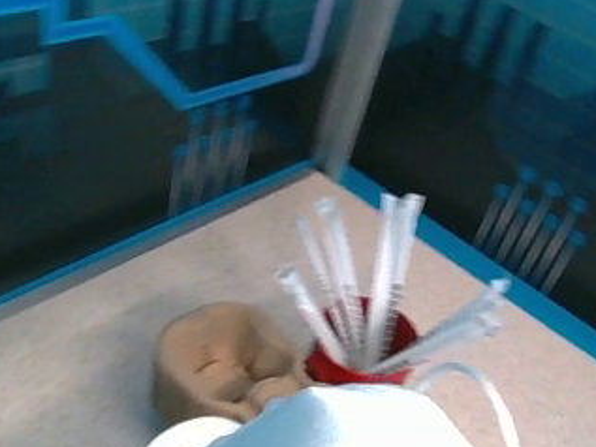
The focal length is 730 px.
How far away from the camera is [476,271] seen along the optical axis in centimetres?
94.2

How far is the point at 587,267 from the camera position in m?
0.881

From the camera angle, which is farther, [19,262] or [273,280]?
[273,280]

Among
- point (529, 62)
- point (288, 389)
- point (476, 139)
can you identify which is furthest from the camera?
point (476, 139)

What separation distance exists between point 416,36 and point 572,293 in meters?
0.383

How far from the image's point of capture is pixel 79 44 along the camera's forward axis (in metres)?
0.658

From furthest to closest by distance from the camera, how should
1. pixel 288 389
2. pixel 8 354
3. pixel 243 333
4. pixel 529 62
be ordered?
pixel 529 62 → pixel 8 354 → pixel 243 333 → pixel 288 389

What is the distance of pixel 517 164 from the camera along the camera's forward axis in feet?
2.953

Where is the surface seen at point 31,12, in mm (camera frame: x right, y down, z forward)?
(-211, -167, 605)

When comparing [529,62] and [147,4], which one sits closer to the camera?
[147,4]

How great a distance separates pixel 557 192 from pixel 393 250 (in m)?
0.326

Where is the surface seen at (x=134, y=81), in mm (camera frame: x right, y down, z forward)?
(-157, -137, 732)

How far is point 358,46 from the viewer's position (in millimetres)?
971

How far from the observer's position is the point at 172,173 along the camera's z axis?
85.2 cm

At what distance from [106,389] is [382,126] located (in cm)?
53.5

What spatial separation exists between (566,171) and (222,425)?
579 millimetres

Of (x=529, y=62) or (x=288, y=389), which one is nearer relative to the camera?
(x=288, y=389)

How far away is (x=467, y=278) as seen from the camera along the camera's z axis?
36.04 inches

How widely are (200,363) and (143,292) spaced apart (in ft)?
0.583

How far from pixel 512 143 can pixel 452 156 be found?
9.0cm

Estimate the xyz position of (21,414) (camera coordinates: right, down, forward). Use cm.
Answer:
(-23.3, 16.2, 63.1)

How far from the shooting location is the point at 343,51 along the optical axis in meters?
0.980

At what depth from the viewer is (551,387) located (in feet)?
2.599
